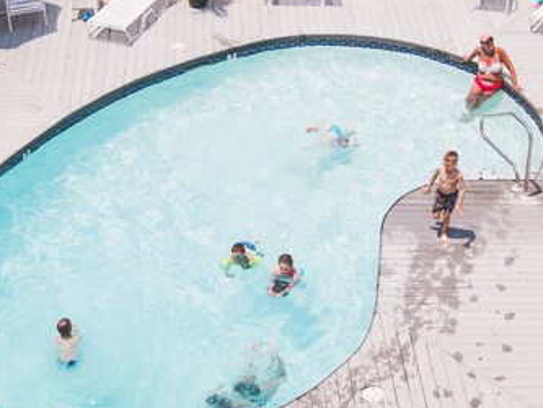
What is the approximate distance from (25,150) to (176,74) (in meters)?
2.86

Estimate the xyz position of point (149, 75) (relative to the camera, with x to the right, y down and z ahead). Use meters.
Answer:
(-1.66, -1.73, 17.53)

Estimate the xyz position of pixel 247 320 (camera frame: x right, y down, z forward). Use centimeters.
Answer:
(-26, 124, 1373)

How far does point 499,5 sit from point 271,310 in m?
7.68

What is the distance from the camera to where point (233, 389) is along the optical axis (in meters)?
12.8

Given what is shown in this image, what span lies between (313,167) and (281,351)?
355cm

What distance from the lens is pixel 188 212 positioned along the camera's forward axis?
15379 mm

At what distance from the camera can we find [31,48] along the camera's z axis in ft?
59.0

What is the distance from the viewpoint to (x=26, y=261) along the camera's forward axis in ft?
47.4

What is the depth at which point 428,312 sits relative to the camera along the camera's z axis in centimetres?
1318

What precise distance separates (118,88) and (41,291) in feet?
13.3

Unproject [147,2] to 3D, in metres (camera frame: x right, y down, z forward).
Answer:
(-1.77, -2.87, 18.51)

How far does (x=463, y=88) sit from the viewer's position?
17.9 m

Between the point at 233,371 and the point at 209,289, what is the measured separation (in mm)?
1353

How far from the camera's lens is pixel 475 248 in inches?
558

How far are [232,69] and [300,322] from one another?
18.2 feet

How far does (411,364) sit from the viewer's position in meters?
12.4

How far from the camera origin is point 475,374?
12325 mm
